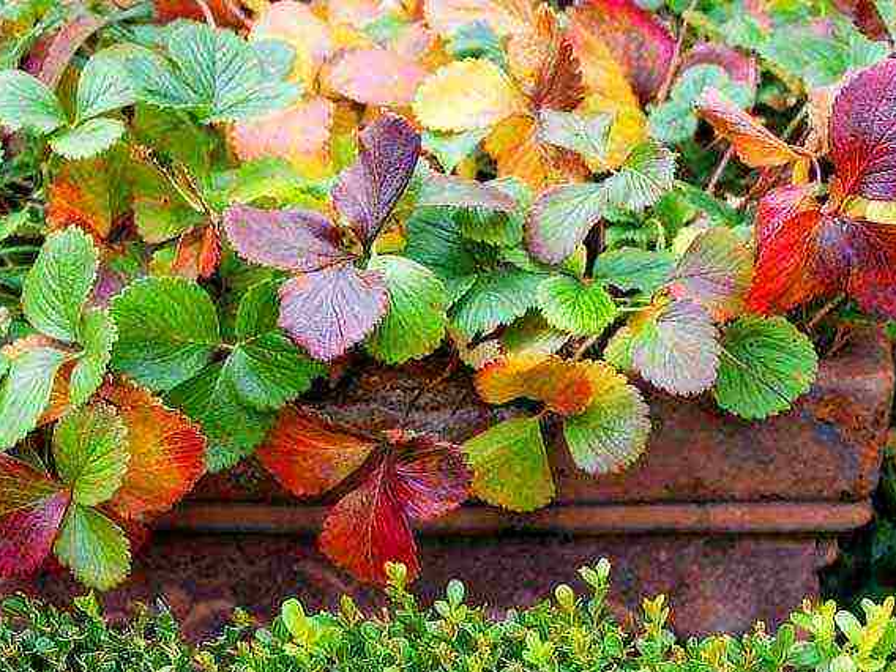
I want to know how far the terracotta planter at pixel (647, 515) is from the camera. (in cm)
Its depth is about 127.0 cm.
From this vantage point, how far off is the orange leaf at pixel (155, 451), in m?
That's 1.206 m.
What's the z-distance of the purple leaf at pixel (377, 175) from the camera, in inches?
Its depth is about 47.7 in.
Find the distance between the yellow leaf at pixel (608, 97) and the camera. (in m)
Roughly 1.407 m.
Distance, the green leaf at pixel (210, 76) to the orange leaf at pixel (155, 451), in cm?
Straight line: 23.7 cm.
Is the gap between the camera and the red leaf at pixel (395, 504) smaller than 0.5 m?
Nope
